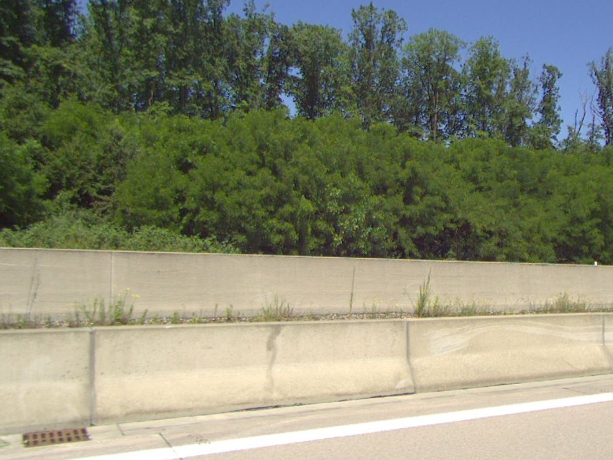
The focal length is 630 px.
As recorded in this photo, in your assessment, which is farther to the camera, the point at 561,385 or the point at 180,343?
the point at 561,385

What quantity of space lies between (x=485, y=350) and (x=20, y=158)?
1149 inches

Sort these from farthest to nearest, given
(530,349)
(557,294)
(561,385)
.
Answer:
(557,294), (530,349), (561,385)

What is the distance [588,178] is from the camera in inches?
1641

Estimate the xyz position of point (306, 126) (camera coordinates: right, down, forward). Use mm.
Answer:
(73, -5287, 33952)

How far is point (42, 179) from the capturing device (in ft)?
123

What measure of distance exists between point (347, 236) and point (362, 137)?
321 inches

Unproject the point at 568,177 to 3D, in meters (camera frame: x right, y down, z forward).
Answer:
(20.20, -3.92, 46.64)

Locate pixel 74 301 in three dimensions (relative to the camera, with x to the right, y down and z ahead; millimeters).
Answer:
(-2857, 867, 8086)

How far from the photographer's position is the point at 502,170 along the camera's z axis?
140ft

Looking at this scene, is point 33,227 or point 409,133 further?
point 409,133

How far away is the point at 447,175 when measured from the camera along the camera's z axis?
40.7 meters

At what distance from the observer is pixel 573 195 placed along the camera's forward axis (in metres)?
39.7

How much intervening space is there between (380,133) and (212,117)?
35.6 ft

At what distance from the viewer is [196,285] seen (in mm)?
8725

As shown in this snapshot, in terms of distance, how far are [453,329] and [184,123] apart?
1260 inches

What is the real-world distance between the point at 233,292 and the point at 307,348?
91.0 inches

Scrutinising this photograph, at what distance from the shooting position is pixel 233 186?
3304cm

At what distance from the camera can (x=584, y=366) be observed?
8.49m

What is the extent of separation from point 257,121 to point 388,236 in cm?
925

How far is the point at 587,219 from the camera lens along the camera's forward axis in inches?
1621

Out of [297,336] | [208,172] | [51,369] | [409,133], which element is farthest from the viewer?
[409,133]

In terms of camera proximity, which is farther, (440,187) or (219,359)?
(440,187)
